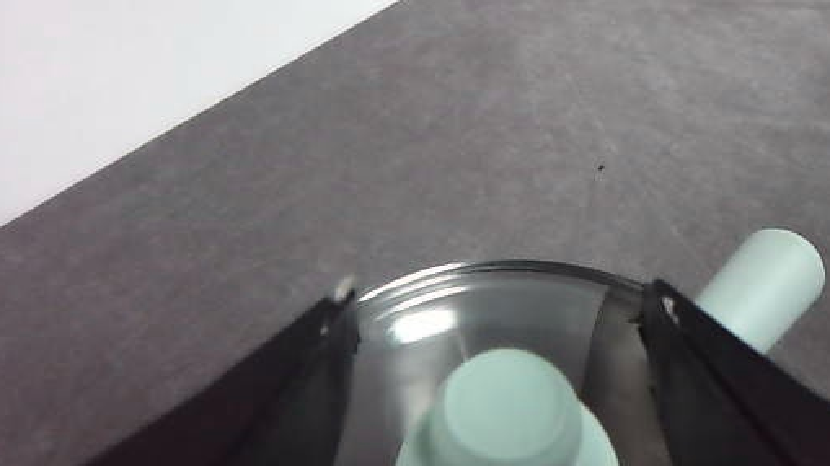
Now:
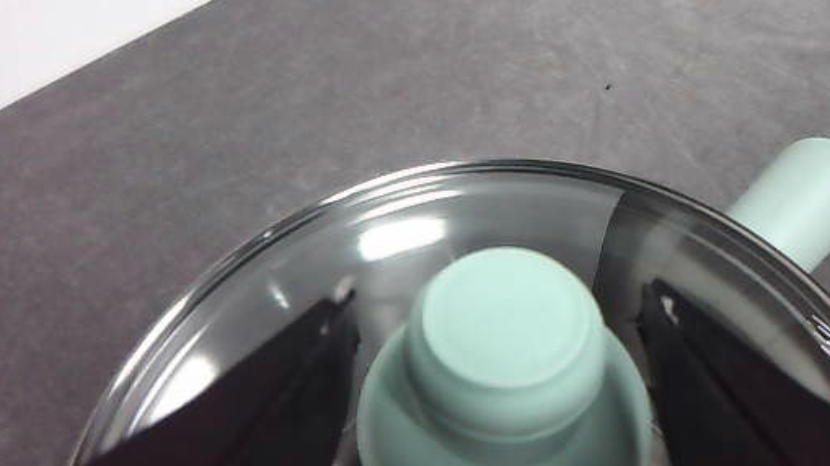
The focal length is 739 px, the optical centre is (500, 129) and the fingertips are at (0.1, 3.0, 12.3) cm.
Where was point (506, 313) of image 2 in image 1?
[507, 404]
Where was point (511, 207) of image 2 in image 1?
[512, 300]
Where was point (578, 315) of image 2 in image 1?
[561, 404]
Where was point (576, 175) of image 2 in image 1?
[568, 273]
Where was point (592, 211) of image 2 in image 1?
[582, 303]
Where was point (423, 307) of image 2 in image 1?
[443, 400]
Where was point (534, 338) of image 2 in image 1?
[527, 423]
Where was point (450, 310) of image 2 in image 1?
[464, 403]
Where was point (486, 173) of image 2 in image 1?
[491, 272]
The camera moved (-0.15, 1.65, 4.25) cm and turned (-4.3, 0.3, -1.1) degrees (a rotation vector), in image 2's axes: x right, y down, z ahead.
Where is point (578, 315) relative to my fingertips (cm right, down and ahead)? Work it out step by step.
In image 1: (561, 404)
Lens distortion: small
Without the rotation = (561, 404) rotated by (4.3, -0.3, 1.1) degrees = (551, 343)
Parallax in y = 343 - 315 = 28 px
Pixels from centre = 343 - 129 = 214 px
Depth = (focal length · move down - pixels from centre · move ahead) / parallax = (739 · 1.65 - 214 · 4.25) / 28 = (1219.35 - 909.5) / 28 = 309.85 / 28 = 11.1 cm
Right of the camera = (x - centre x) · depth / focal length = (578 - 500) · 11.1 / 739 = 1.2 cm
Down from the camera = (y - centre y) · depth / focal length = (315 - 129) · 11.1 / 739 = 2.8 cm
From the fingertips = (right, down, depth) - fingertips = (1.2, 2.8, 11.1) - (0.1, 3.0, 12.3) = (1.1, -0.2, -1.2) cm
Between the fingers? yes
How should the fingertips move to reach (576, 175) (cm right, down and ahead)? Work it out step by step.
In image 1: (568, 273)
Lens distortion: small
Without the rotation = (568, 273) rotated by (4.3, -0.3, 1.1) degrees = (561, 217)
Parallax in y = 217 - 175 = 42 px
Pixels from centre = 217 - 129 = 88 px
Depth = (focal length · move down - pixels from centre · move ahead) / parallax = (739 · 1.65 - 88 · 4.25) / 42 = (1219.35 - 374) / 42 = 845.35 / 42 = 20.1 cm
Right of the camera = (x - centre x) · depth / focal length = (576 - 500) · 20.1 / 739 = 2.1 cm
Down from the camera = (y - centre y) · depth / focal length = (175 - 129) · 20.1 / 739 = 1.3 cm
From the fingertips = (right, down, depth) - fingertips = (2.1, 1.3, 20.1) - (0.1, 3.0, 12.3) = (2.0, -1.7, 7.8) cm
Between the fingers? no
